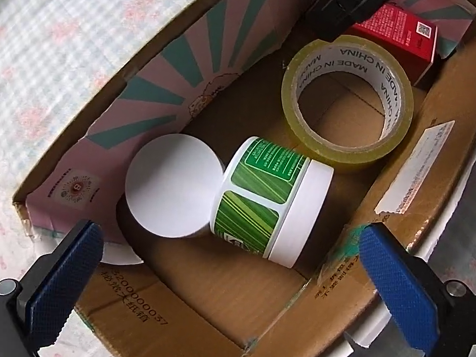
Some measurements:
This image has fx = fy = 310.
Q1. If the photo were rotated 90 degrees clockwise, would the white-lidded jar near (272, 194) appear below or above the yellow tape roll?
Options: below | above
A1. above

Q2. Of two statements, 'the yellow tape roll is left of the centre' and 'the yellow tape roll is right of the centre', which is true, the first or the second?
Options: the first | the second
A2. the second

